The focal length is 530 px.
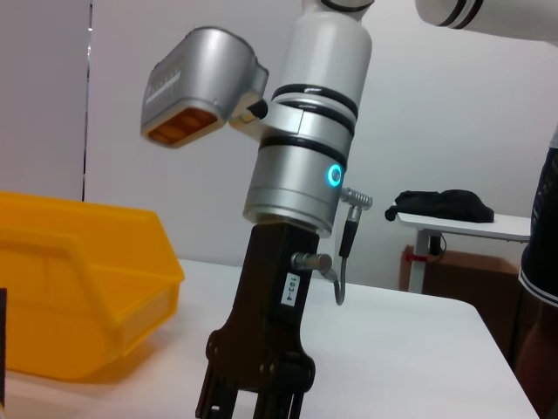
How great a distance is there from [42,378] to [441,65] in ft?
8.35

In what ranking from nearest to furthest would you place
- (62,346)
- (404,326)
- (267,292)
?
(267,292) → (62,346) → (404,326)

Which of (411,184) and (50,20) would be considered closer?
(50,20)

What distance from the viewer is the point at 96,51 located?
0.82 metres

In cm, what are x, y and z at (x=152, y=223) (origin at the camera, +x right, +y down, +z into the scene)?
(-11.6, 1.1, 51.0)

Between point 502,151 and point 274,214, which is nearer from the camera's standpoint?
point 274,214

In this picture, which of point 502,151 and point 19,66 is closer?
point 19,66

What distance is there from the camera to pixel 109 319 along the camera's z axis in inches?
15.40

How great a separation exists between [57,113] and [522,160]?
2394 millimetres

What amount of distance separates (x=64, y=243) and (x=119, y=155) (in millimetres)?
474

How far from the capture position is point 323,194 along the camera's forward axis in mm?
342

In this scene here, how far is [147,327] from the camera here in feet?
1.48

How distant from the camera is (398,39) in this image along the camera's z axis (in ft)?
8.58

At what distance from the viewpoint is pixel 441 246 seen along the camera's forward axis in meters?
2.46

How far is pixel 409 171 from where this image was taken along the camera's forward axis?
8.825 ft

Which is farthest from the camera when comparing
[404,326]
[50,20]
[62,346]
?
[50,20]

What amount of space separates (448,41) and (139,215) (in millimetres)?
2432

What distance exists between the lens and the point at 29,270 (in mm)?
398

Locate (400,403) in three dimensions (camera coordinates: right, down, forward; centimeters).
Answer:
(10.3, 15.5, 43.3)

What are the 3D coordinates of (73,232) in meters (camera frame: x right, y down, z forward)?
(-0.195, 0.020, 0.524)

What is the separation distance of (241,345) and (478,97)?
257.6 centimetres

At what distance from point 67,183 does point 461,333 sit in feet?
1.93

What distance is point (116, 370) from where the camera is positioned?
44.5 cm
